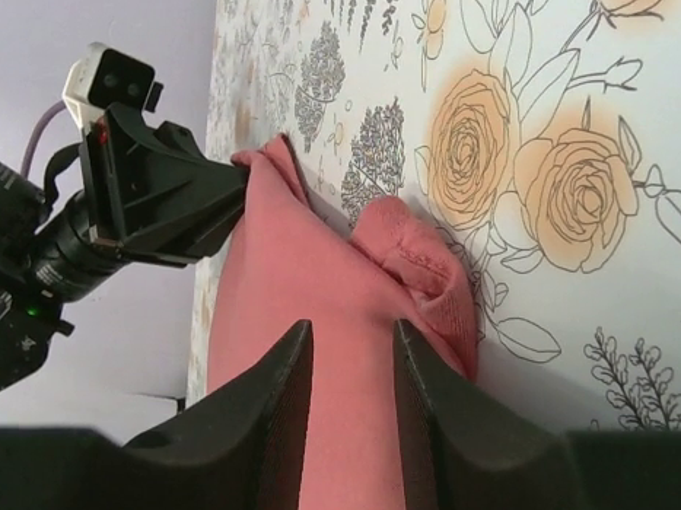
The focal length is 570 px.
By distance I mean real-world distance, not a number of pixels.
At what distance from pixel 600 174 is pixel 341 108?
14.5cm

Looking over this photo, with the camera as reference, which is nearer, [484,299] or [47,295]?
[484,299]

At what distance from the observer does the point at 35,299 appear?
411 mm

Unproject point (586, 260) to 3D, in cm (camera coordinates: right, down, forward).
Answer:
(4.4, 0.1, 10.1)

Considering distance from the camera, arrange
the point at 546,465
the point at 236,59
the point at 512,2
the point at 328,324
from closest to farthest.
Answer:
the point at 546,465, the point at 512,2, the point at 328,324, the point at 236,59

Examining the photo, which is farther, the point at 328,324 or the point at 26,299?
the point at 26,299

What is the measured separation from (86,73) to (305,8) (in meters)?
0.18

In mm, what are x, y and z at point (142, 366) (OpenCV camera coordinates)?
(-284, 160, 828)

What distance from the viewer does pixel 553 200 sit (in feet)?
0.36

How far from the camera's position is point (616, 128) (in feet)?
0.31

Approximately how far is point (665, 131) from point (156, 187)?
1.009ft

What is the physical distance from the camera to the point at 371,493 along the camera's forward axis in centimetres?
15.1

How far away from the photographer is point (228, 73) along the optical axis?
542 millimetres

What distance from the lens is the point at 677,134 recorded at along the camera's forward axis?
0.08m

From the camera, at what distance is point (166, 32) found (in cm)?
68.7

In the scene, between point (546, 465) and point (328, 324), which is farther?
point (328, 324)

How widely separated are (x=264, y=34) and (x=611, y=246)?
1.099 ft

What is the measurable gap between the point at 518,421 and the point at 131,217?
0.30 metres

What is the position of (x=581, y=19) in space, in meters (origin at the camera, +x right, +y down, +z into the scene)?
(0.044, -0.043, 0.104)

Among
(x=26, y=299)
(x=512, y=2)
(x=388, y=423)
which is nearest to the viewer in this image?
(x=512, y=2)

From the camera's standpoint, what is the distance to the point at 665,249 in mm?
85

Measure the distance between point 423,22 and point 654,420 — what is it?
0.404ft

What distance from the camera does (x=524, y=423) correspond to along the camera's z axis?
0.08 meters
